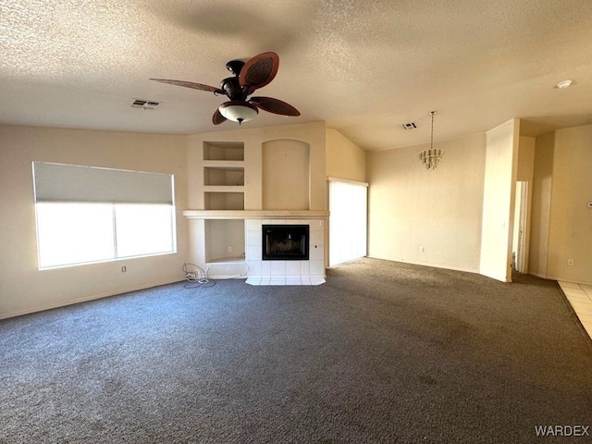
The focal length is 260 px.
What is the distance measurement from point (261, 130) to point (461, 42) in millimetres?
3420

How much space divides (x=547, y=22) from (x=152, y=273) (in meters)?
5.89

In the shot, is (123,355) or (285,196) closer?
(123,355)

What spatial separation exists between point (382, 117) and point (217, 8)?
342cm

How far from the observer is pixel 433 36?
216 centimetres

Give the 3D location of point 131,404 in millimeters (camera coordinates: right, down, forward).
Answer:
(-1196, 1330, 1857)

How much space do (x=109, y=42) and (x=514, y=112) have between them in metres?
5.57

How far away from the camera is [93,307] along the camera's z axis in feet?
12.2

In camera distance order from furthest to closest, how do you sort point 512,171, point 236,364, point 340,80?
1. point 512,171
2. point 340,80
3. point 236,364

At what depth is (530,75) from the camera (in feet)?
9.67

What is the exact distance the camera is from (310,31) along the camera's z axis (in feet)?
6.90

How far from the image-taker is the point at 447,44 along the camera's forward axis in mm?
2277

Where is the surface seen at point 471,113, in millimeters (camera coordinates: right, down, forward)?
(2937, -1821, 4273)

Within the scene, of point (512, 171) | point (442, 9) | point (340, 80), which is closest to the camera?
point (442, 9)

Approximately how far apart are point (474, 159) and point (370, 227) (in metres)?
2.85

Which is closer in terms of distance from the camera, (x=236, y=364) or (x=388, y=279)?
(x=236, y=364)

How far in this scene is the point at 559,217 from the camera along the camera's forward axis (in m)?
4.95

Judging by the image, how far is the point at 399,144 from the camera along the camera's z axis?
20.9 feet

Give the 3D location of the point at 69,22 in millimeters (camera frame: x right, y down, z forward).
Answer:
(-1614, -1422, 1820)

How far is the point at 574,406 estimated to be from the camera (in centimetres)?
182

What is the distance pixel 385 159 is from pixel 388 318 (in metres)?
4.78

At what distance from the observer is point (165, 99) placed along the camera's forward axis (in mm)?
3213

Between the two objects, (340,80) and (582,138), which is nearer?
(340,80)
